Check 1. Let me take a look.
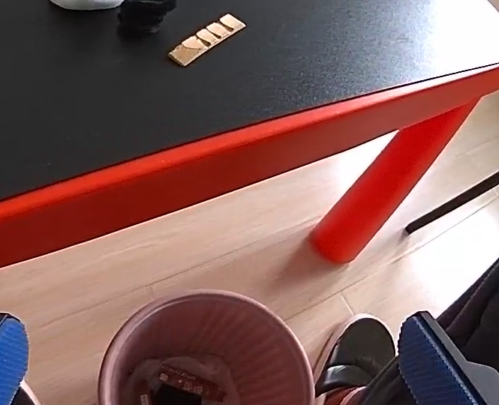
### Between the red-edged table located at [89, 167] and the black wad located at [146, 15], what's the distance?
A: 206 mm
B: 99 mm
B

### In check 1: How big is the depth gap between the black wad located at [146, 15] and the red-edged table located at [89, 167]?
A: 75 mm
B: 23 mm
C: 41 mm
C

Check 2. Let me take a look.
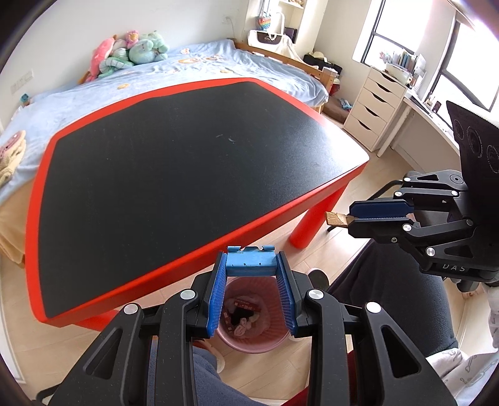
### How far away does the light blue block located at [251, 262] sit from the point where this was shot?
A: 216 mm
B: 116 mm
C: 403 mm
B

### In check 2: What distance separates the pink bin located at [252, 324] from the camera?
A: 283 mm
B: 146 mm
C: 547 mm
C

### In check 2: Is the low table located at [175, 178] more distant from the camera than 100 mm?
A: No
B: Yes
B

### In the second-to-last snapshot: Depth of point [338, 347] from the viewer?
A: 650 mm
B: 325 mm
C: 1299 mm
A

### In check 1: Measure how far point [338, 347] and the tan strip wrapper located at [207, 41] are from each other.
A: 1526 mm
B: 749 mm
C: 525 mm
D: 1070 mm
C

